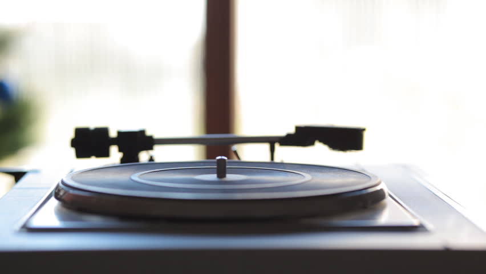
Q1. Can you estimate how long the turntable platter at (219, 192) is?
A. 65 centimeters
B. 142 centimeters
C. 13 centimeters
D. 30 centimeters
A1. D

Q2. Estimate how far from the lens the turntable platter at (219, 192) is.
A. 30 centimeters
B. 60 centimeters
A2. B

